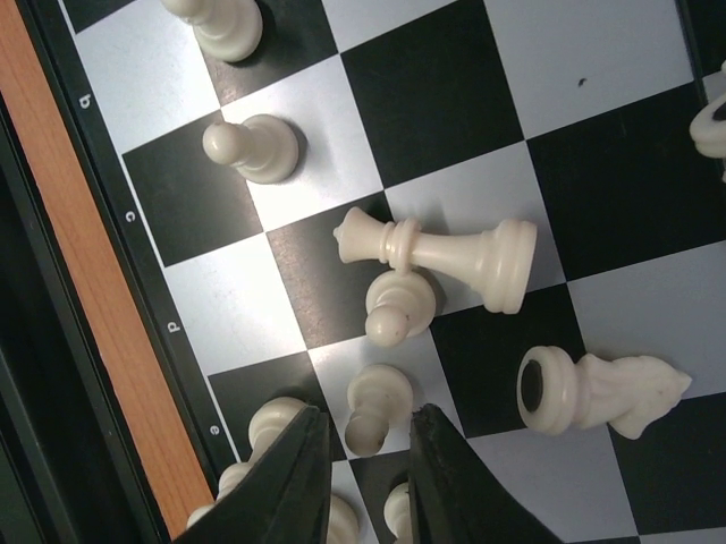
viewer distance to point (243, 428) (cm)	12
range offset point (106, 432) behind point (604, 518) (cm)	8
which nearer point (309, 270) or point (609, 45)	point (609, 45)
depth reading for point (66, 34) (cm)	11
